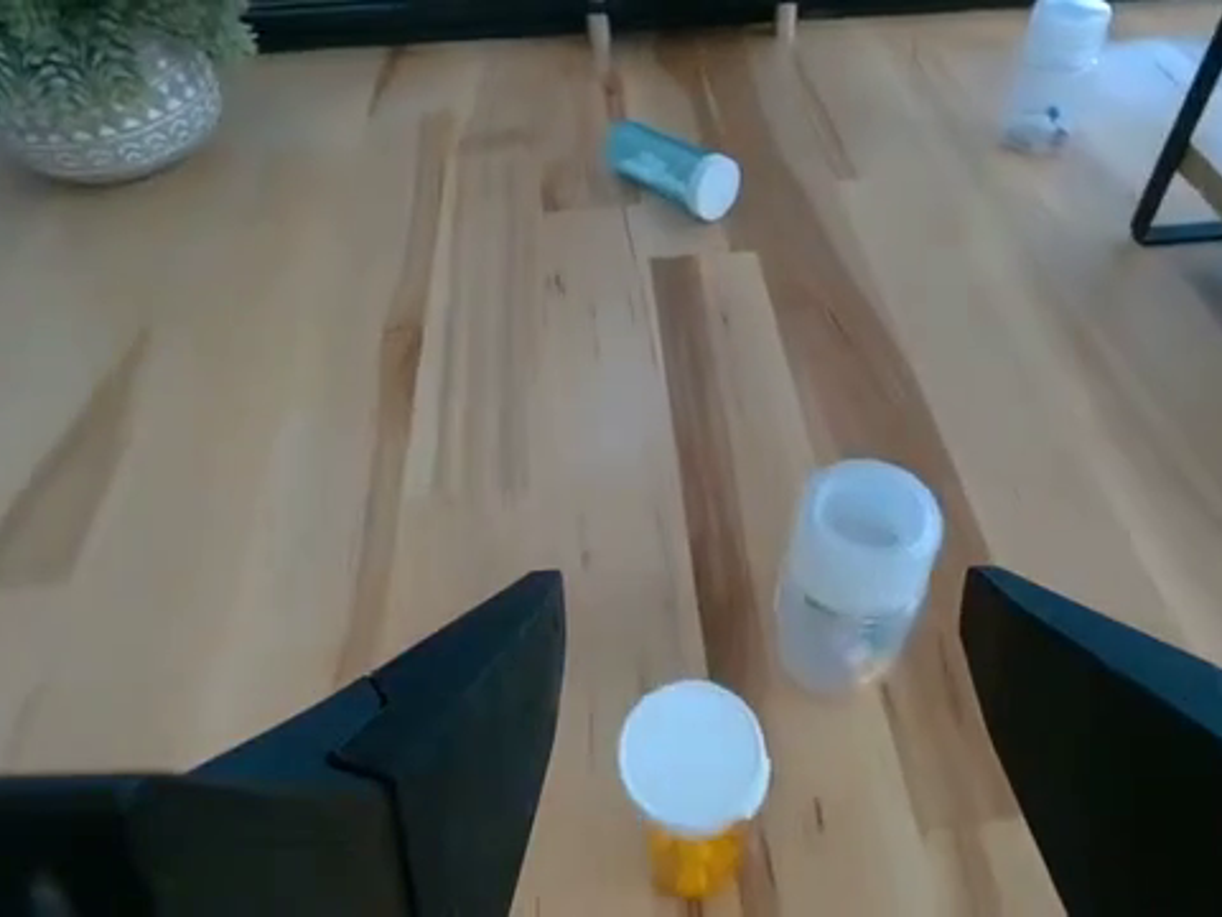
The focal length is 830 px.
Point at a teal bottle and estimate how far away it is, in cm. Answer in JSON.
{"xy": [670, 169], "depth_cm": 35.4}
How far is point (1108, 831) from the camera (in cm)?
7.5
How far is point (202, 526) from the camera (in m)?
0.251
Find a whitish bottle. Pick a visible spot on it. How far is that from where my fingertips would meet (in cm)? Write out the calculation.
Where the fingertips would meet: pixel (778, 601), depth ~ 10.9 cm
Whitish bottle: pixel (854, 579), depth ~ 17.5 cm
Ahead = object depth - fingertip depth = 17.5 - 10.9 = 6.6 cm
Right of the fingertips ~ 2.2 cm
Down from the fingertips ~ 0.7 cm
Total distance = sqrt(ahead**2 + right**2 + down**2) = sqrt(6.6**2 + 2.2**2 + 0.7**2) = 7.0 cm
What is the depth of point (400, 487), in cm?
26.0
